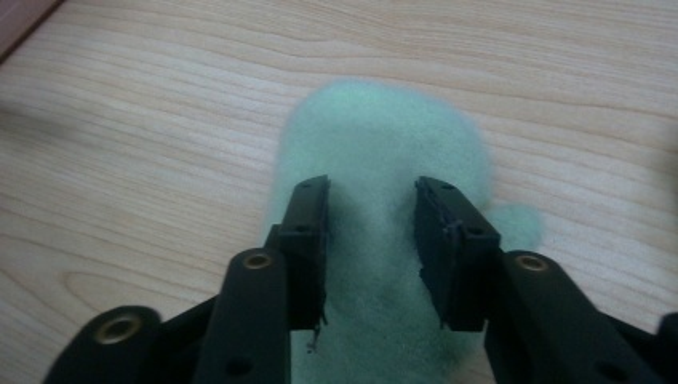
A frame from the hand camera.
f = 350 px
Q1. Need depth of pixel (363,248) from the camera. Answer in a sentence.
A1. Pixel (363,248) sits about 8.8 centimetres away.

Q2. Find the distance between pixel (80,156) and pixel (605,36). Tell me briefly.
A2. About 22.4 centimetres apart.

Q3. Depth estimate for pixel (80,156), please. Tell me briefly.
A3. Somewhere near 14.0 centimetres.

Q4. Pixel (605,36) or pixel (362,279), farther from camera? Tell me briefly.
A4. Pixel (605,36), I'd say.

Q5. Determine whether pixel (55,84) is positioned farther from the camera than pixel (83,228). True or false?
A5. true

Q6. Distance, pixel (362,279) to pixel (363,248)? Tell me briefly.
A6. About 0.7 centimetres apart.

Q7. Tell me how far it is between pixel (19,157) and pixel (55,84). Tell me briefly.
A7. Roughly 3.8 centimetres in a straight line.

